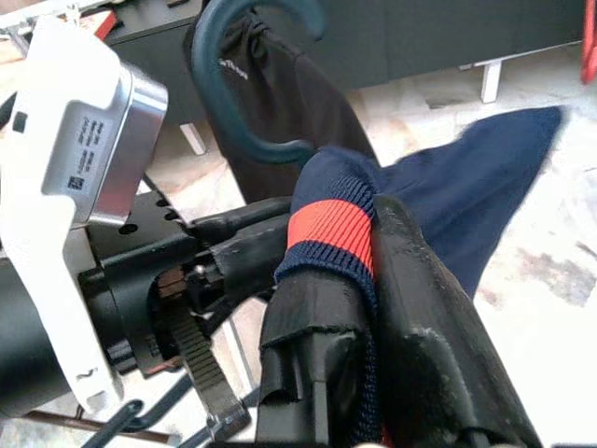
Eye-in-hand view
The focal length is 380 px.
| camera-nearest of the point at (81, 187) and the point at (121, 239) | the point at (81, 187) |
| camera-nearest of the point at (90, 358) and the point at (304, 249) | the point at (304, 249) |
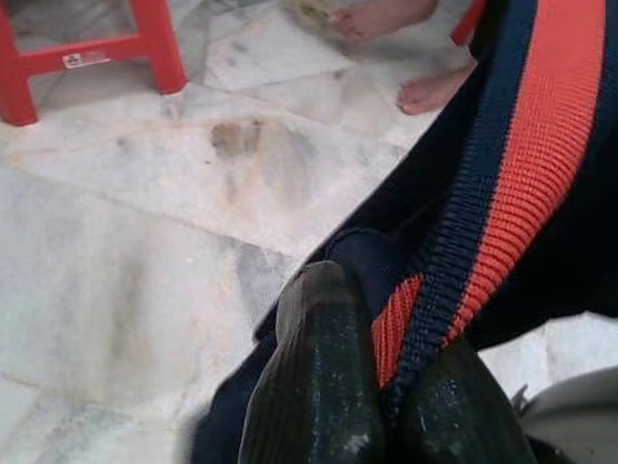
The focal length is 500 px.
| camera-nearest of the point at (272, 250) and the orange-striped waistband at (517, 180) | the orange-striped waistband at (517, 180) |
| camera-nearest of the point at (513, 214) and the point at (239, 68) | the point at (513, 214) |
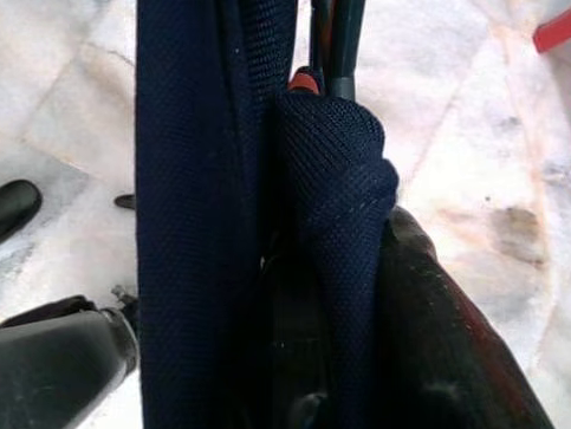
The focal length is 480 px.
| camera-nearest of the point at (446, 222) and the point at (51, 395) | the point at (51, 395) |
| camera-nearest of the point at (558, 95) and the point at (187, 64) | the point at (187, 64) |
